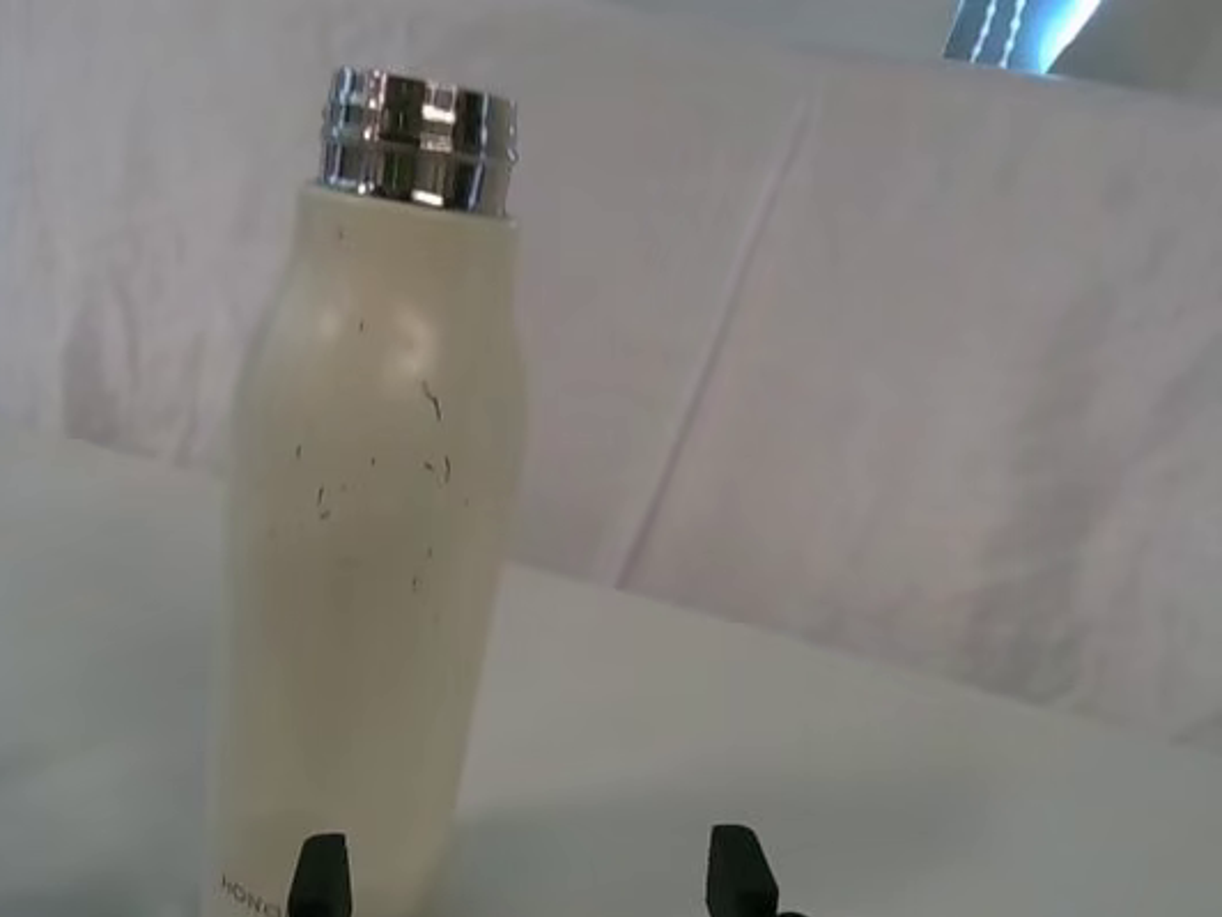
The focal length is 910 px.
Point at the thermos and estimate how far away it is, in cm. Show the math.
Position in the image: (368, 555)
Opposite edges: (226, 526), (504, 557)
Span in the image = √((504 − 226)² + (557 − 526)²) = 280 px
Actual span ≈ 6.2 cm
Depth = focal length × actual span / span in the image = 910 × 6.2 / 280 = 20.1 cm
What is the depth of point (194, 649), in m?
0.40
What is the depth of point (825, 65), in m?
0.47
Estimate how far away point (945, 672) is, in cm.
56.1
